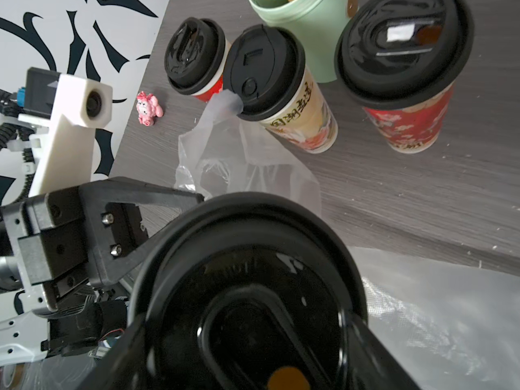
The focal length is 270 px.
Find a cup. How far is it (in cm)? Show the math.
Location: (406, 42)
Edges: (341, 38), (453, 82)
Span in the image = √((453 - 341)² + (82 - 38)²) = 120 px
Real span ≈ 8.0 cm
Distance from the camera = focal length · real span / span in the image = 270 · 8.0 / 120 = 18.0 cm
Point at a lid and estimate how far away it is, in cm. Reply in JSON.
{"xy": [265, 63], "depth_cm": 24.6}
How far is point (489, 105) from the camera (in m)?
0.297
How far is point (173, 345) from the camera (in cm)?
8.8
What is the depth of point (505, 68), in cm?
29.6
